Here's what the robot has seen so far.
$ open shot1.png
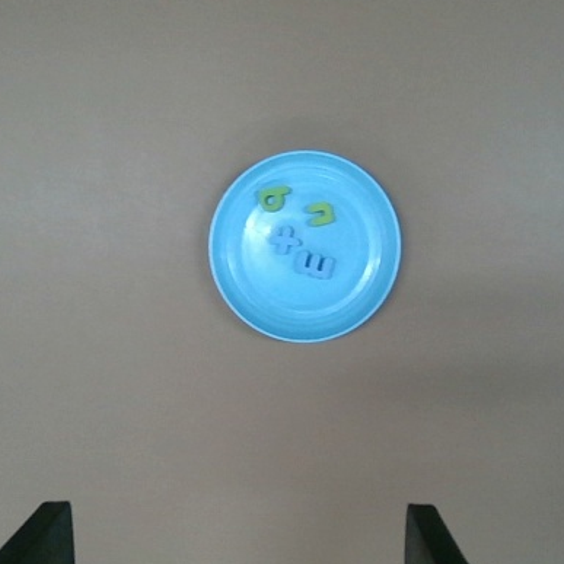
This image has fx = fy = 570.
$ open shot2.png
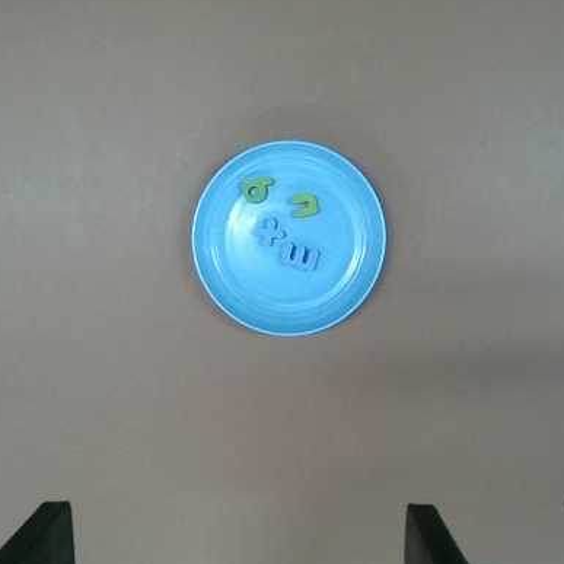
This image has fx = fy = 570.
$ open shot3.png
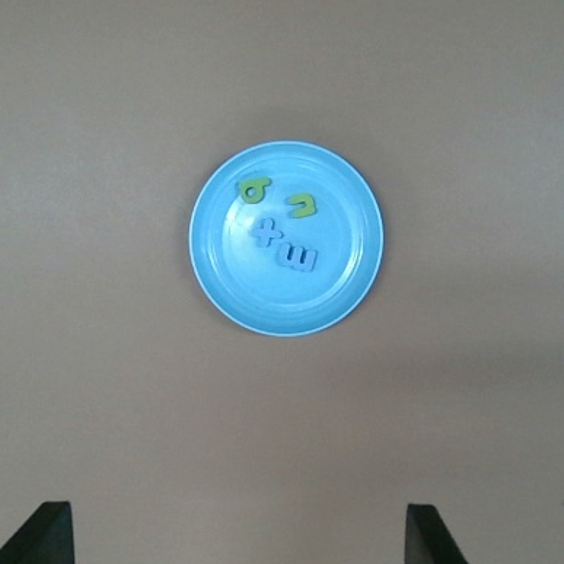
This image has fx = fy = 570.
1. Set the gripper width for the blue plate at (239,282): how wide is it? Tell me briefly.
Something like 19.8 cm.
